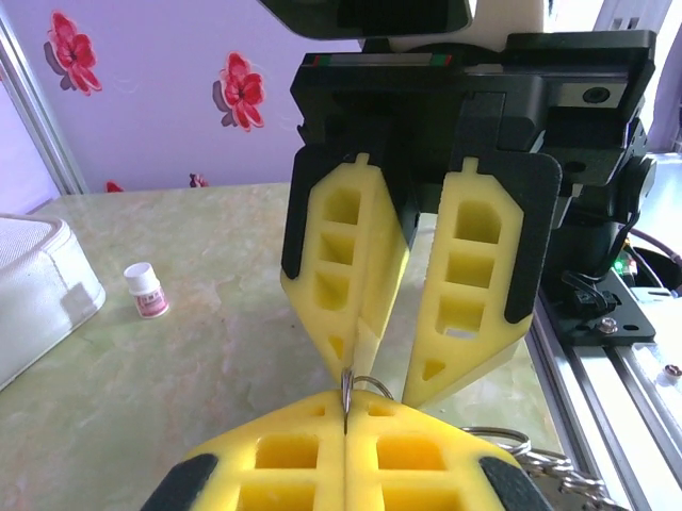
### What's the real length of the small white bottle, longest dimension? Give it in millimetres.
approx. 56 mm

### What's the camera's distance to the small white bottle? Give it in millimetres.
approx. 394 mm

